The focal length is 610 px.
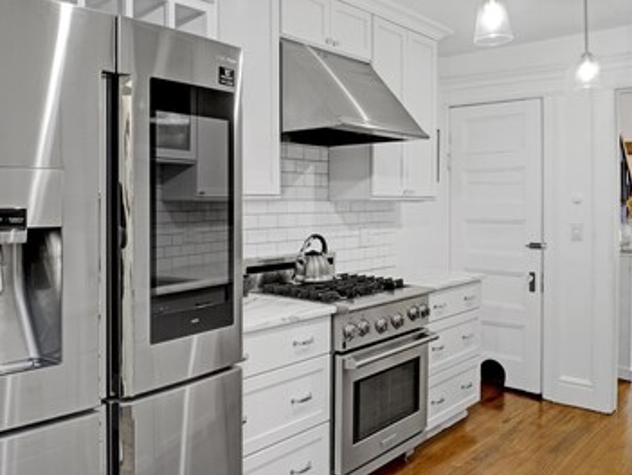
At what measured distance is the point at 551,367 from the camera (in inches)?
176

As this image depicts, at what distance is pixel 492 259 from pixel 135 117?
12.0 feet

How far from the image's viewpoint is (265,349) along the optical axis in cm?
246

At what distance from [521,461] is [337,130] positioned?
2048mm

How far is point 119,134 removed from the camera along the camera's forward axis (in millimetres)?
1559

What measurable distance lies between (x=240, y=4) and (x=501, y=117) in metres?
2.60

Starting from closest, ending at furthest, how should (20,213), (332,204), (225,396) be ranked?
1. (20,213)
2. (225,396)
3. (332,204)

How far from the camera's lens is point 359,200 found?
149 inches

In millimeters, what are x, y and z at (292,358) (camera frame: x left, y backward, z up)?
(106, -2604, -512)

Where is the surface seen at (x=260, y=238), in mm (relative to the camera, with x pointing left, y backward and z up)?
(303, -3218, -2)

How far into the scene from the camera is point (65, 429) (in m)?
1.49

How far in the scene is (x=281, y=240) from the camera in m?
3.36

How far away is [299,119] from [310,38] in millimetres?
543

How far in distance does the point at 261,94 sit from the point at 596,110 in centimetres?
260

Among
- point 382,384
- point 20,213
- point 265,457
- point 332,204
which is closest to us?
point 20,213

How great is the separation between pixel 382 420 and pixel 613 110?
2.67m

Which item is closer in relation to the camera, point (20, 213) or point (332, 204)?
point (20, 213)

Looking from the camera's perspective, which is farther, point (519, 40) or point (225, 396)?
point (519, 40)

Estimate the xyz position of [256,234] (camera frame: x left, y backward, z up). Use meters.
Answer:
(0.32, -3.19, 0.02)

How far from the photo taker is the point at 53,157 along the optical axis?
143 centimetres

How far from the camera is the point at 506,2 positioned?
368cm

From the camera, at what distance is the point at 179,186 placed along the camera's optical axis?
1.74 metres

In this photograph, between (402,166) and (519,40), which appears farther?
(519,40)
